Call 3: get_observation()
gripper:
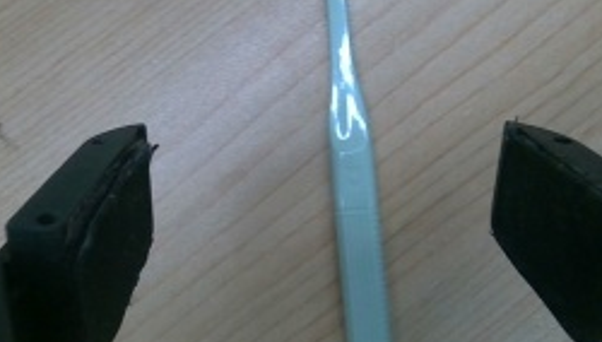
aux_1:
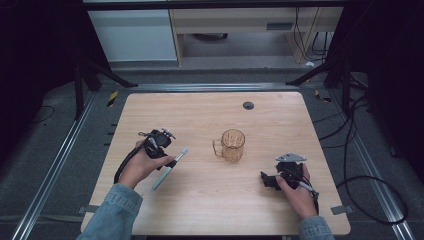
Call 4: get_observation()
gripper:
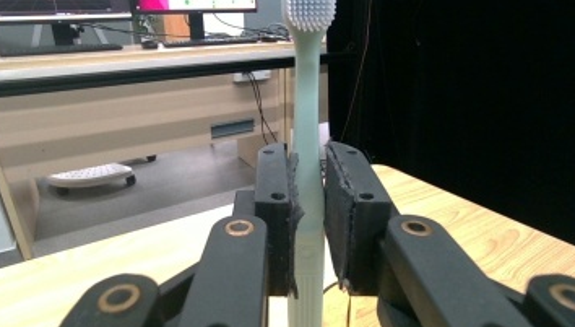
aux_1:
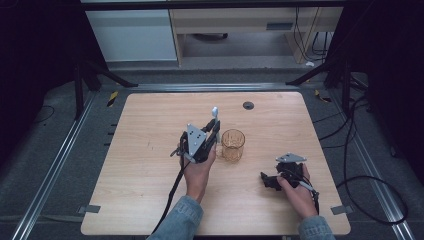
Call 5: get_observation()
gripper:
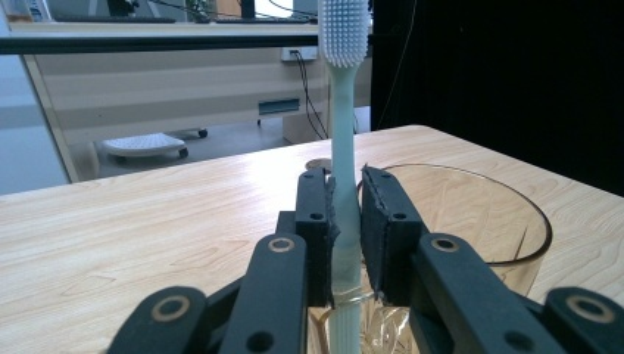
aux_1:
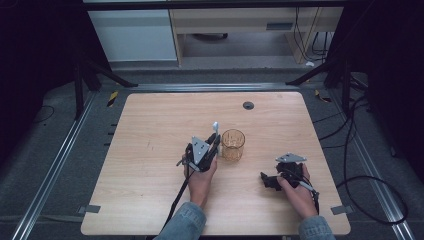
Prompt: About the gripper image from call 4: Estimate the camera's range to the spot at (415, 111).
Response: Looks like 1.502 meters.

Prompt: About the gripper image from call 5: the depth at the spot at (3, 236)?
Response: It's 0.271 meters away.

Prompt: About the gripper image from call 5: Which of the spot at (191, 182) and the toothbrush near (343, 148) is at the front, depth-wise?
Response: The toothbrush near (343, 148), by the look of it.

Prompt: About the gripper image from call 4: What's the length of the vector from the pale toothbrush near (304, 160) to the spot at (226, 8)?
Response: I get 1.879 meters.

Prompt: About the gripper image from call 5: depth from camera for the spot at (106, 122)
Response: 1.292 meters or so.

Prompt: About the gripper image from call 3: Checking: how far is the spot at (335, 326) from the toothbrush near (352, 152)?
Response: Somewhere around 0.053 meters.

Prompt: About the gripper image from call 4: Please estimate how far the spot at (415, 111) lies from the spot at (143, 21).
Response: About 1.366 meters.

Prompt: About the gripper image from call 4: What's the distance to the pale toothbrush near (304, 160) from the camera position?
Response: Its depth is about 0.098 meters.

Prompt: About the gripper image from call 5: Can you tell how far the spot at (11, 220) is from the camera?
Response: Its depth is about 0.294 meters.

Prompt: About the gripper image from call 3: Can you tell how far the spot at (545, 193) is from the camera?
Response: 0.088 meters or so.

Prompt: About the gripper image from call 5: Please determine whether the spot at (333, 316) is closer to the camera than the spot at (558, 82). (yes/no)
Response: Yes

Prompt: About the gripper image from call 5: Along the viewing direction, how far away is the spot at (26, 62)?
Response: I'd estimate 1.085 meters.

